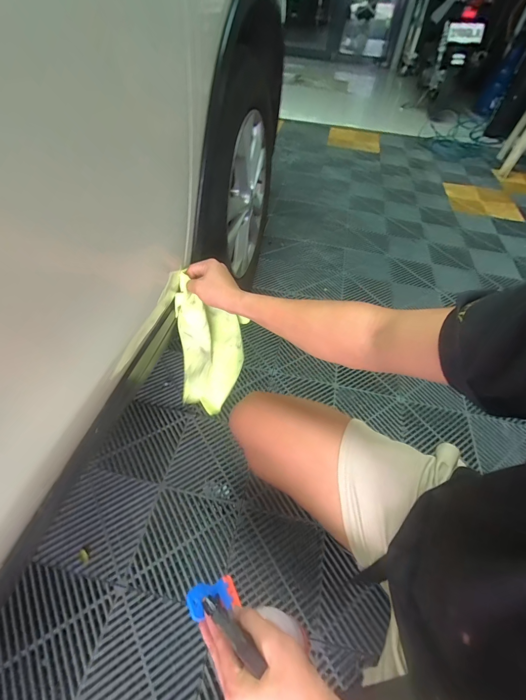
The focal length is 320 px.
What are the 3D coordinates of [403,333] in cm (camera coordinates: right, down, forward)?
(16.7, -2.0, 37.6)

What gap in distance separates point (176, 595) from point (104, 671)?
5.96 inches

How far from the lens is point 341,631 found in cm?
60.4

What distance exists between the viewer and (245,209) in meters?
0.958

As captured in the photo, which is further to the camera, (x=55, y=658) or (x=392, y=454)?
(x=55, y=658)

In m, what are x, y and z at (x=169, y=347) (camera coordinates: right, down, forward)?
(-0.301, -0.007, 1.019)

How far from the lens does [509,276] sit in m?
1.374

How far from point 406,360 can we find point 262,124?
89.6cm

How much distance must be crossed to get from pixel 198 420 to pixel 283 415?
39.0 cm

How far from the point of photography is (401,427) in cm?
90.0

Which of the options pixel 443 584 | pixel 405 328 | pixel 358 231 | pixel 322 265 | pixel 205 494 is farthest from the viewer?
pixel 358 231

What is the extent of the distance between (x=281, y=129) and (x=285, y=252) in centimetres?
158.7

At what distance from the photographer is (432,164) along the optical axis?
2280 millimetres

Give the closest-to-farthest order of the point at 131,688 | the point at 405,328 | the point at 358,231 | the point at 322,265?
the point at 405,328 < the point at 131,688 < the point at 322,265 < the point at 358,231

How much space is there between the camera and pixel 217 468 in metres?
0.788

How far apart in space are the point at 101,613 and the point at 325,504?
49.3 cm

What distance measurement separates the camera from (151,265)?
755 mm

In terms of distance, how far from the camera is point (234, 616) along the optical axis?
36.1 centimetres

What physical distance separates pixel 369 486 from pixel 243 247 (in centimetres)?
81.6

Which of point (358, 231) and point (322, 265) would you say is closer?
point (322, 265)

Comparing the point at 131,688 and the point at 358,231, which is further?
the point at 358,231

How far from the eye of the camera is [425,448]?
0.860 metres

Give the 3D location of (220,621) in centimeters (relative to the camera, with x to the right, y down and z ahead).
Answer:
(-4.5, 29.3, 33.9)
